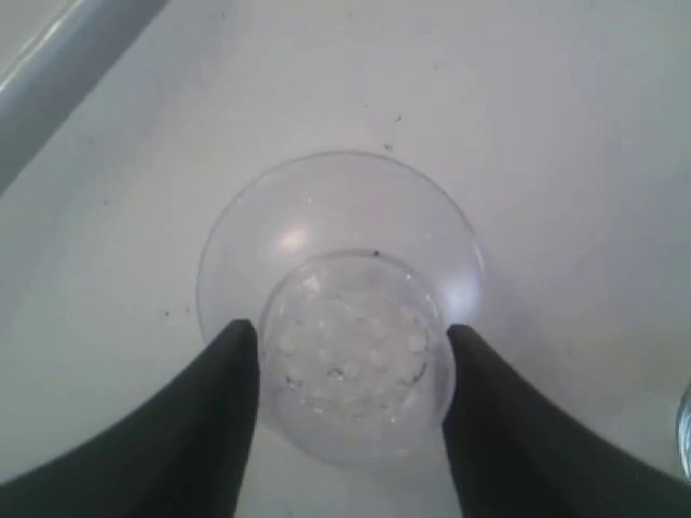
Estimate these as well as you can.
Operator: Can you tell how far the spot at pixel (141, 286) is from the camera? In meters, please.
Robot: 0.169 m
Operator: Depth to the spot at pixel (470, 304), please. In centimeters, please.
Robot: 17.3 cm
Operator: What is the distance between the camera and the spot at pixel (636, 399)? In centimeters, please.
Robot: 18.2 cm
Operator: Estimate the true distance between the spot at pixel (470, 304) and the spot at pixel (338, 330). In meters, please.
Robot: 0.077 m
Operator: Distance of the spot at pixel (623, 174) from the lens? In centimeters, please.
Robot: 17.0 cm
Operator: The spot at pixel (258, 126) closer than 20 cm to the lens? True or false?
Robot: true
